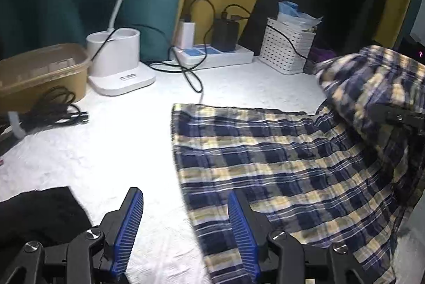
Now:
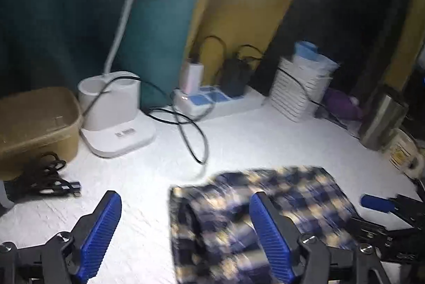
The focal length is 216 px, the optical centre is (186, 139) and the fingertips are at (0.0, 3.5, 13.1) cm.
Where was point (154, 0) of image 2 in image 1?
out of view
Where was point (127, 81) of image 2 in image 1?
[129, 32]
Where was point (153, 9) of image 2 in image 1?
out of view
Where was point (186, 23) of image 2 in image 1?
out of view
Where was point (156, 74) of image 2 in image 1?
[153, 29]
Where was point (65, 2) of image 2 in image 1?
out of view
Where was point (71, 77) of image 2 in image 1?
[79, 33]
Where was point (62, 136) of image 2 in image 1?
[73, 71]
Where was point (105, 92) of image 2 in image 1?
[110, 40]
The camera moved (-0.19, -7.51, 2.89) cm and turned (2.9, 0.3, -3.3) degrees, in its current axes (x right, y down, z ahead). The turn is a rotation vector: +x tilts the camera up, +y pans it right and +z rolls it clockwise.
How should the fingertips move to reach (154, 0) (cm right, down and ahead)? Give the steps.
In image 1: out of view, so can't triangulate
Estimated depth ≈ 19.9 cm
Right of the camera ≈ -3.5 cm
Down from the camera ≈ -15.2 cm
From the fingertips = (right, down, depth) − fingertips = (-3.5, -15.2, 19.9) − (0.0, 3.5, 13.1) = (-3.5, -18.7, 6.8) cm
Between the fingers? no
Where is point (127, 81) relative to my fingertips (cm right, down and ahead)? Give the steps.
In image 1: (129, 32)
Lens distortion: too large to triangulate
Estimated depth ≈ 27.9 cm
Right of the camera ≈ -8.0 cm
Down from the camera ≈ -7.9 cm
From the fingertips = (right, down, depth) − fingertips = (-8.0, -7.9, 27.9) − (0.0, 3.5, 13.1) = (-8.0, -11.4, 14.8) cm
Between the fingers? no
